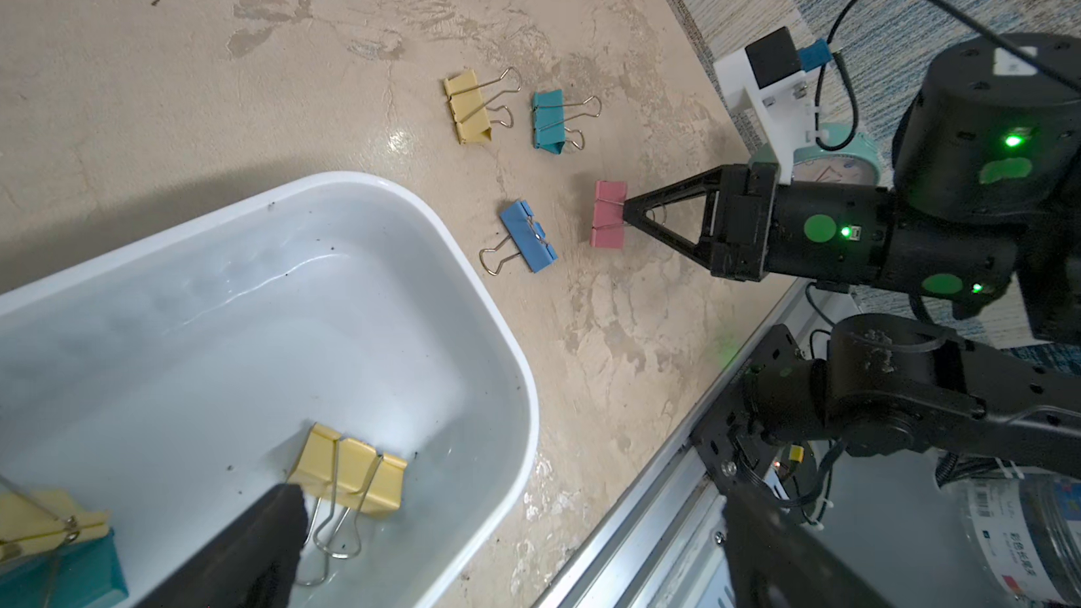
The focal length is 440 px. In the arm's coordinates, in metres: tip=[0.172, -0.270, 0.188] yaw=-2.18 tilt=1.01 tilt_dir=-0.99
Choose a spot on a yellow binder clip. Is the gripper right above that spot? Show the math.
Yellow binder clip: pixel (354, 474)
Spot straight below the gripper: (362, 487)
Error right in the image: about -0.004 m
Error up in the image: about 0.006 m
Image right, in the arm's axes = (cos(yaw), sin(yaw)) = (cos(-2.18), sin(-2.18)) = (-0.572, -0.820)
Image up, in the arm's axes = (-sin(yaw), cos(yaw)) = (0.820, -0.572)
Move = error right * image right + error up * image up = -0.004 * (-0.572, -0.820) + 0.006 * (0.820, -0.572) = (0.007, 0.000) m
Target = tip + move = (0.172, -0.270) + (0.007, 0.000) = (0.179, -0.270) m
Length of the move = sqrt(0.007^2 + 0.000^2) = 0.007 m
Lined up (within 0.02 m)? 0.007 < 0.02, so yes
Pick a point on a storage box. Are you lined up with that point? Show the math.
Storage box: pixel (218, 318)
Spot straight below the gripper: (362, 487)
Error right in the image: about -0.075 m
Error up in the image: about 0.069 m
Image right, in the arm's axes = (cos(yaw), sin(yaw)) = (cos(-2.18), sin(-2.18)) = (-0.572, -0.820)
Image up, in the arm's axes = (-sin(yaw), cos(yaw)) = (0.820, -0.572)
Move = error right * image right + error up * image up = -0.075 * (-0.572, -0.820) + 0.069 * (0.820, -0.572) = (0.099, 0.022) m
Target = tip + move = (0.172, -0.270) + (0.099, 0.022) = (0.271, -0.248) m
Length of the move = sqrt(0.099^2 + 0.022^2) = 0.101 m
Lined up (within 0.02 m)? 0.101 >= 0.02, so no
